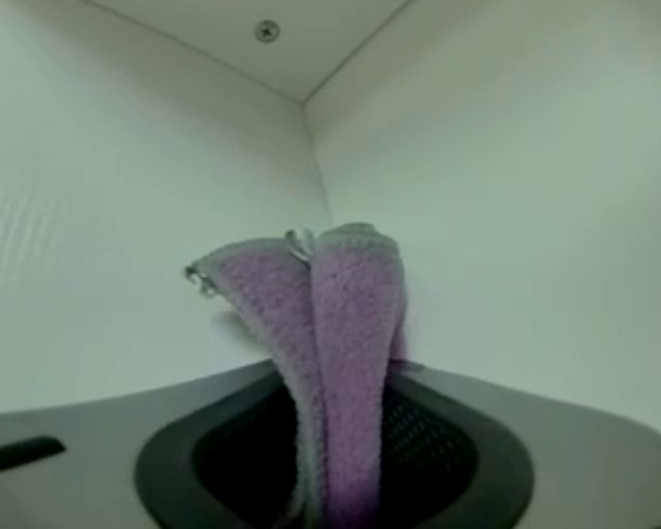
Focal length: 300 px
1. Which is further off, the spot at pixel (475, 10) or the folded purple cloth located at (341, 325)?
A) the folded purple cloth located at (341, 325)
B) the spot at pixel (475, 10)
B) the spot at pixel (475, 10)
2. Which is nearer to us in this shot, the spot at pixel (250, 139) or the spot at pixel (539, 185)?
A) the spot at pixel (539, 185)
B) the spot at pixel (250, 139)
A) the spot at pixel (539, 185)
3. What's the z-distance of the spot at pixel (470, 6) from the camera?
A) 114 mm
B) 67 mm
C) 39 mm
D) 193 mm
A) 114 mm
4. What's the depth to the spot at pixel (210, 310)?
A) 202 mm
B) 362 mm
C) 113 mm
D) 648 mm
C) 113 mm
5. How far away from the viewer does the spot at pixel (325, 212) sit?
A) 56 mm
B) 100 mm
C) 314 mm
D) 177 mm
D) 177 mm
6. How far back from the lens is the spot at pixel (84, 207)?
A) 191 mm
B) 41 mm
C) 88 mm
C) 88 mm
